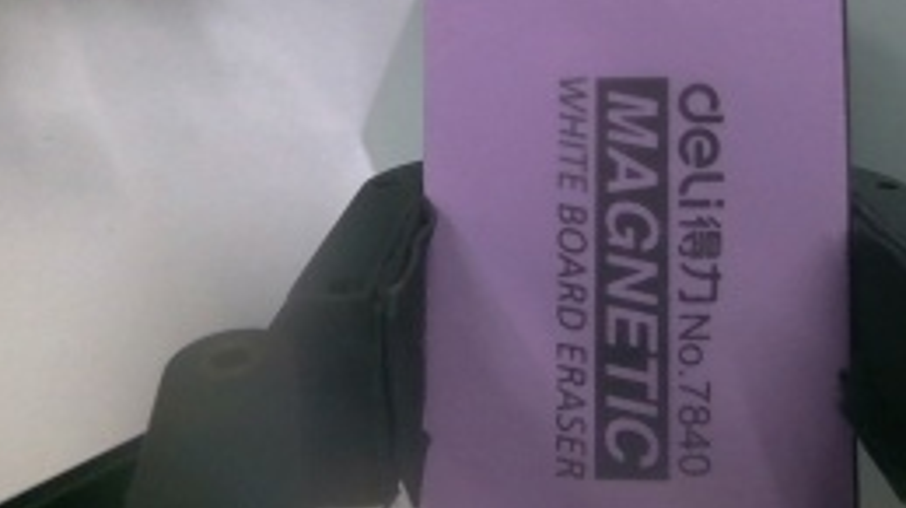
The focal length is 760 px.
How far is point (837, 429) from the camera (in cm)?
7.7
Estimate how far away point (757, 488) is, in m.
0.076
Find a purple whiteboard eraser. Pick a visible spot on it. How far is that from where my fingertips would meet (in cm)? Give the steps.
Where the fingertips would meet: pixel (618, 215), depth ~ 11.2 cm
Purple whiteboard eraser: pixel (638, 460), depth ~ 7.6 cm
Ahead = object depth - fingertip depth = 7.6 - 11.2 = -3.6 cm
Right of the fingertips ~ -0.1 cm
Down from the fingertips ~ 2.3 cm
Distance = sqrt(ahead**2 + right**2 + down**2) = sqrt((-3.6)**2 + (-0.1)**2 + 2.3**2) = 4.3 cm
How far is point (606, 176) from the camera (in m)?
0.078
